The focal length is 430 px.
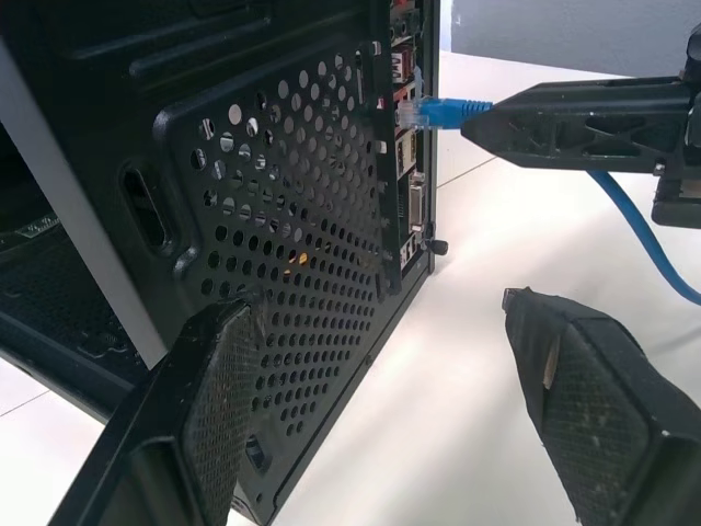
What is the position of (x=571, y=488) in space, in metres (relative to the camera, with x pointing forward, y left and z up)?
(0.073, -0.038, -0.039)

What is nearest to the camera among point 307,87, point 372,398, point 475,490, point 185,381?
point 185,381

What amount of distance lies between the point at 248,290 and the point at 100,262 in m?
0.046

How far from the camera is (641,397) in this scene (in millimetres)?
60

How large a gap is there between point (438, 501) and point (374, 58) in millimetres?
185

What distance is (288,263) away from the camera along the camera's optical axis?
0.151 metres

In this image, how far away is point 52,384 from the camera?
0.238 m

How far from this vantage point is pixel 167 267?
10.6cm

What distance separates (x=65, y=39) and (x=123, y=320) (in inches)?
2.52

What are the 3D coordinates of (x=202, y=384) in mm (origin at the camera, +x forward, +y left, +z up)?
(65, 23, -18)

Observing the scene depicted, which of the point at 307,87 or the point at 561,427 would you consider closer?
the point at 561,427

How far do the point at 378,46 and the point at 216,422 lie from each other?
0.151m

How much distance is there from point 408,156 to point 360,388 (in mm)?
125

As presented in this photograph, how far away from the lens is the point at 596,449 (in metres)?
0.066

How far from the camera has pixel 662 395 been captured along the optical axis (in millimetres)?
60

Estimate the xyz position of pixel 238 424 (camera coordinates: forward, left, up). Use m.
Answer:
(0.083, 0.022, -0.031)

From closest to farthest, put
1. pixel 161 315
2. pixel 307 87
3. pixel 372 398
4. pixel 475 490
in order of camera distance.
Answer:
pixel 161 315
pixel 307 87
pixel 475 490
pixel 372 398

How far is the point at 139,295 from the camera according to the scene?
0.100 metres

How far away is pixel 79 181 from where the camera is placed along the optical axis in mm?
84

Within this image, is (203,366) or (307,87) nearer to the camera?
(203,366)

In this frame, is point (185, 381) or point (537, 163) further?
point (537, 163)

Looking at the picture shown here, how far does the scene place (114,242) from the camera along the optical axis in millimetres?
92

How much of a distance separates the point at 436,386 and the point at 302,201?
5.17 inches
